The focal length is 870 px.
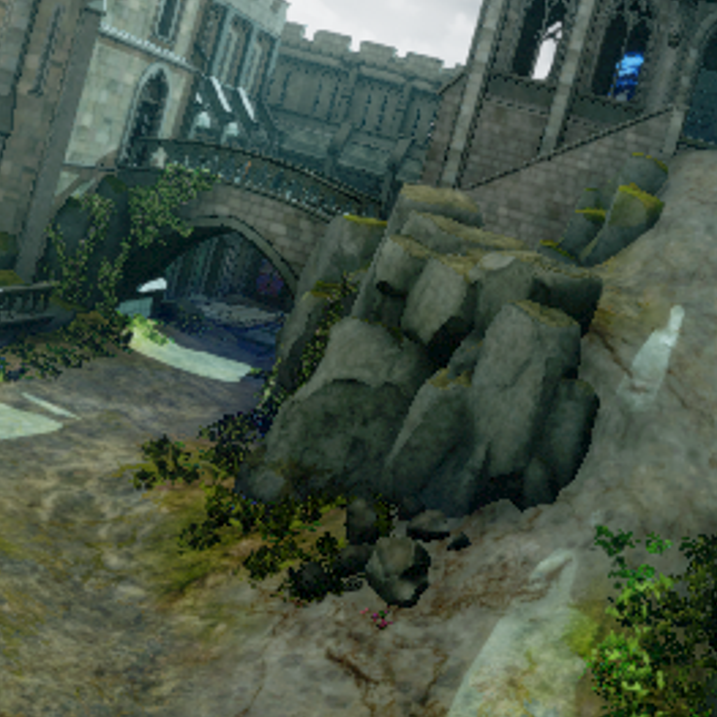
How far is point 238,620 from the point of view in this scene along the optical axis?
53.4ft

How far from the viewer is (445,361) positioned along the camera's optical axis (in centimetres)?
2005

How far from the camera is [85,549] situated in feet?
61.6

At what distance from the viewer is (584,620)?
14.8 meters

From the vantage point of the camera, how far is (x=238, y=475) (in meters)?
21.2

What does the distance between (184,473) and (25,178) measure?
46.1 feet

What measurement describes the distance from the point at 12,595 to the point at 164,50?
2342 cm

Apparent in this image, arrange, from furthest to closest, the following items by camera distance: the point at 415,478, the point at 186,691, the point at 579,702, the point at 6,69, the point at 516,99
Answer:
the point at 516,99 → the point at 6,69 → the point at 415,478 → the point at 186,691 → the point at 579,702

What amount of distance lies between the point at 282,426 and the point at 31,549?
18.8 feet

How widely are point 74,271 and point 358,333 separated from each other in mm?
14043

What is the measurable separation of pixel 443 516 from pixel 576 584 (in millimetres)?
3212

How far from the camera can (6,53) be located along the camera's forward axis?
2925 centimetres

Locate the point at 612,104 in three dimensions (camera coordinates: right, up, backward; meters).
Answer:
(9.54, 9.55, -30.79)

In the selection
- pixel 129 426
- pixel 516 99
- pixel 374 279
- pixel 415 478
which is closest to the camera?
pixel 415 478

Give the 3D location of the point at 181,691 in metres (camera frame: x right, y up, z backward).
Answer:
(-2.50, -4.81, -14.60)

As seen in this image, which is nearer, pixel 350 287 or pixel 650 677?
pixel 650 677

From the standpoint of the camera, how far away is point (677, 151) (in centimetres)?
2785

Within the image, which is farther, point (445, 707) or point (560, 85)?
point (560, 85)

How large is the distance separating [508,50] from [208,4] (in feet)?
41.5

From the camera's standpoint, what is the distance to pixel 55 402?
25.8 m

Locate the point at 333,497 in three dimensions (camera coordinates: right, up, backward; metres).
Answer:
(-0.39, -2.87, -20.06)

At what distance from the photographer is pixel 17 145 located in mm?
30412

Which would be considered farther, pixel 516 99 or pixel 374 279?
pixel 516 99
